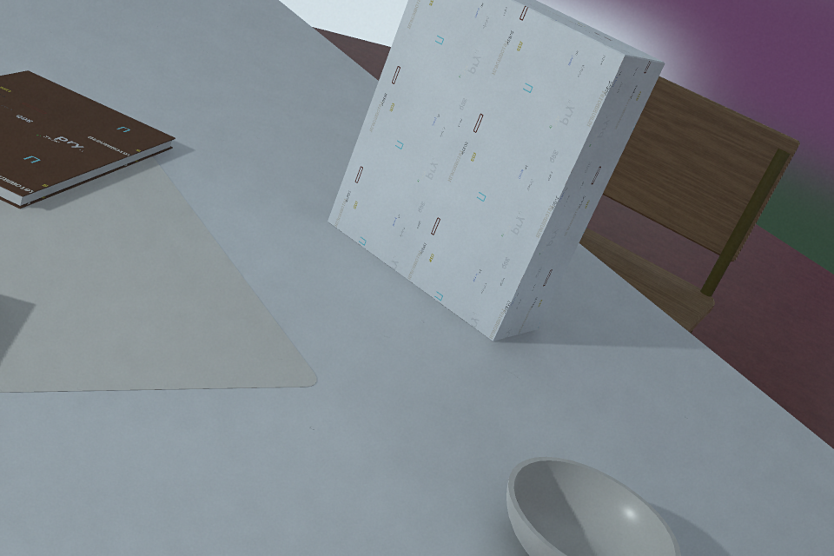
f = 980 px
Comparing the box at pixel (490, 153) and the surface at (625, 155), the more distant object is the surface at (625, 155).
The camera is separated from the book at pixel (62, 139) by 68 centimetres.
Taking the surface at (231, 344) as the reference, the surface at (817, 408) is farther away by 262 centimetres.
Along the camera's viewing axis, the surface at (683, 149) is 219 centimetres out.
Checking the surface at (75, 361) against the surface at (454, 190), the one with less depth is the surface at (75, 361).
